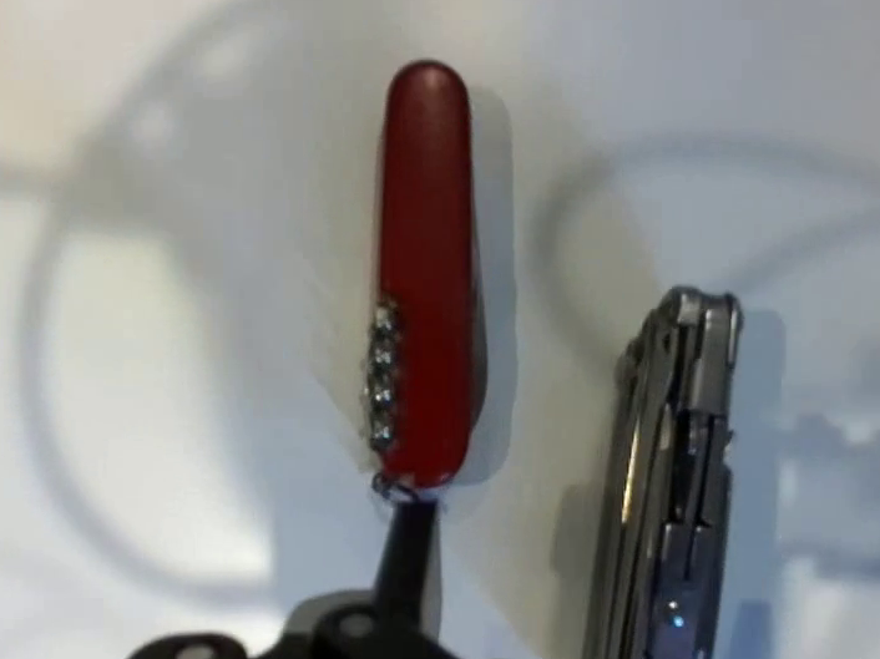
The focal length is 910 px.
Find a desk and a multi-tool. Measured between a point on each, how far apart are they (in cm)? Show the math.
Desk: pixel (129, 391), depth ≈ 19.9 cm
Multi-tool: pixel (669, 505), depth ≈ 19.4 cm
Offset in the image plane ≈ 11.9 cm
Depth offset = 19.9 - 19.4 = 0.5 cm
Total distance = √(offset in the image plane² + depth offset²) = √(11.9² + 0.5²) = 11.9 cm
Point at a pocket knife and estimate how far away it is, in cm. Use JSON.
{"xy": [431, 267], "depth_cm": 19.3}
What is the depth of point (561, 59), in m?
0.213
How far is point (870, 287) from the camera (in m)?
0.226
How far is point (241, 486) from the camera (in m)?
0.203
